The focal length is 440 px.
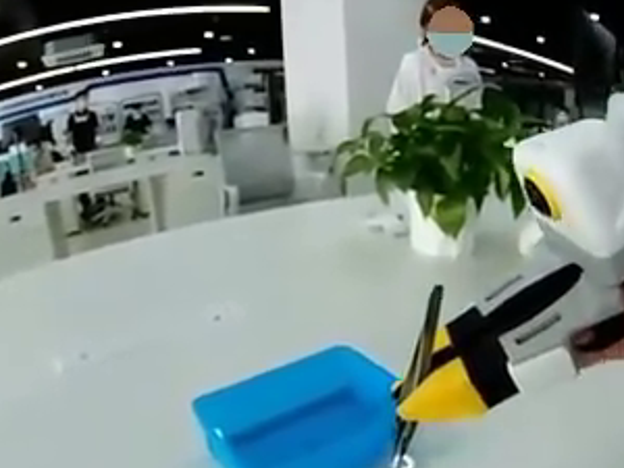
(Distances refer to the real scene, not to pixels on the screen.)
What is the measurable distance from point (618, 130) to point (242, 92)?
5.901 m

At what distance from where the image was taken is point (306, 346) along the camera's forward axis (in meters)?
0.528

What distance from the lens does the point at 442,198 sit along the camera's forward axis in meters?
0.743

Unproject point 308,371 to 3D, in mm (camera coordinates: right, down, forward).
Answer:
(-3, 132, 408)

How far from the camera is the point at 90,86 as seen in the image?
481.1 cm

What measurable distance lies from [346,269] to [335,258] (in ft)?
0.199

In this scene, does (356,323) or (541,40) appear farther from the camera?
(541,40)

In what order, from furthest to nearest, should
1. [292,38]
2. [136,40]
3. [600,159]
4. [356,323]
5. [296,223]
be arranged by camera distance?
[136,40]
[292,38]
[296,223]
[356,323]
[600,159]

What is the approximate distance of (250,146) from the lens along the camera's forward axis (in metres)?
2.669

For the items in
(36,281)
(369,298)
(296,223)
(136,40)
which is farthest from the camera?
(136,40)

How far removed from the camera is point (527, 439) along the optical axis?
346 millimetres

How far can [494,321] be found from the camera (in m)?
0.219

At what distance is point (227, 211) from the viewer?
2.380 m

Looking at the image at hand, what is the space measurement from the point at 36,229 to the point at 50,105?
3.412 m

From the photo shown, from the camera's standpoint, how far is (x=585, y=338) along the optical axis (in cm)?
17.3

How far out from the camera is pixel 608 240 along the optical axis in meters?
0.158

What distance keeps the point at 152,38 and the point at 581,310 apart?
5.807 meters

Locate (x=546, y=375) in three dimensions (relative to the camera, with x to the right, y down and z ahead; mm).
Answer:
(110, 60, 176)

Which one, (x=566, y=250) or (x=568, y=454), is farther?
(x=568, y=454)

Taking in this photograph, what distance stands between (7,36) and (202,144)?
2.659 meters

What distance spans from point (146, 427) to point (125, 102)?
5516 millimetres

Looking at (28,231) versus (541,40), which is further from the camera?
(541,40)

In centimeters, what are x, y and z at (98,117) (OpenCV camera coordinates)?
(-258.5, -158.6, 491.4)
